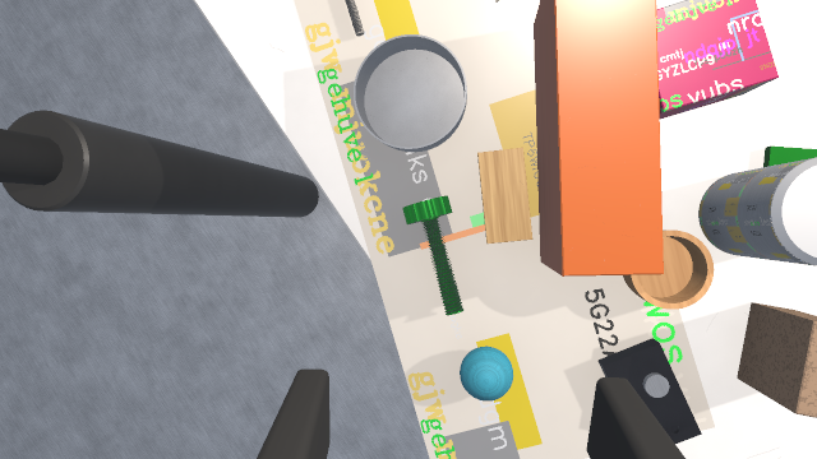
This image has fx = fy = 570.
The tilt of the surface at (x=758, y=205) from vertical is 0°.
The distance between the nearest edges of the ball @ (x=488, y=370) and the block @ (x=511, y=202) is 8.3cm.
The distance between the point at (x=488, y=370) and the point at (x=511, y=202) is 13.2cm.
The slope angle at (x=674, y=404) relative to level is 0°.
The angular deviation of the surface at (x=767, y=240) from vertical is 0°.
